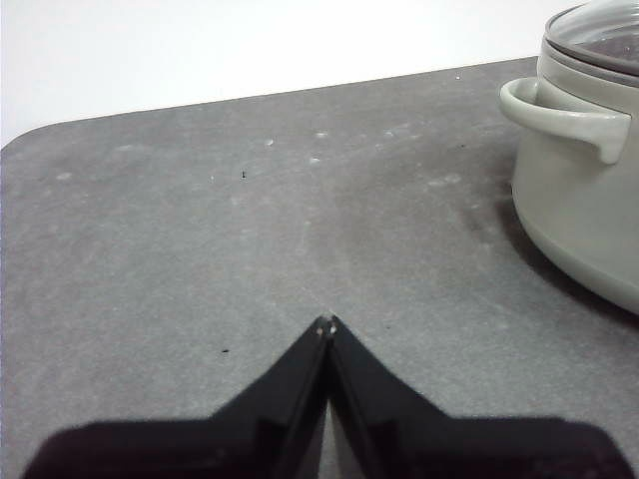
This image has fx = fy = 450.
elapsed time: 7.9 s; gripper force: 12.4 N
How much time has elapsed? The elapsed time is 7.9 seconds.
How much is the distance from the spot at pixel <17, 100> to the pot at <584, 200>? My estimate is 77.0 cm.
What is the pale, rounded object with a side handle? It is a cooking pot with a lid.
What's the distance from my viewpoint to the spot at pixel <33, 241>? It's 40.4 cm away.
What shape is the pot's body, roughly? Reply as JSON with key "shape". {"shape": "round"}
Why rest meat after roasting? Resting lets the juices settle back into the meat, so it stays moist when cut.
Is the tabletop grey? Yes, it's grey.
